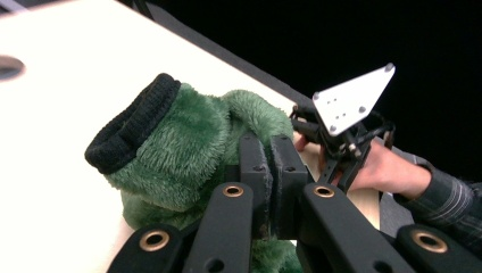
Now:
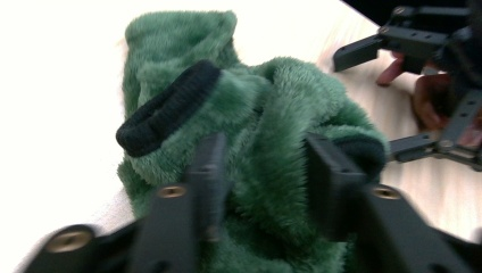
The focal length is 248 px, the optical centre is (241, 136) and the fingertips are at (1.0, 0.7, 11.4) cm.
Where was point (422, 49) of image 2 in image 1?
[309, 132]
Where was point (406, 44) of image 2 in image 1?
[301, 129]
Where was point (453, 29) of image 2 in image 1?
[319, 122]
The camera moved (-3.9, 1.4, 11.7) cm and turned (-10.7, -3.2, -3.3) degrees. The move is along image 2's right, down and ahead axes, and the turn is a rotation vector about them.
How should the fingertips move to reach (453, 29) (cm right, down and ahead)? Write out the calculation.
Same point in image 1: (319, 122)
Lens distortion: small
Without the rotation = (319, 122) rotated by (10.7, 3.2, 3.3) degrees = (339, 79)
Disparity in x = 339 - 453 = -114 px
Pixels from centre = 339 - 241 = 98 px
Depth = (focal length * move right - pixels from centre * move ahead) / disparity = (248 * (-3.9) - 98 * 11.7) / (-114) = (-967.2 - 1146.6) / (-114) = -2113.8 / (-114) = 18.5 cm
Right of the camera ~ 16.0 cm
Down from the camera ~ -8.2 cm
From the fingertips = (right, down, depth) - fingertips = (16.0, -8.2, 18.5) - (1.0, 0.7, 11.4) = (15.0, -8.9, 7.1) cm
Would the fingertips close on that exact spot? no
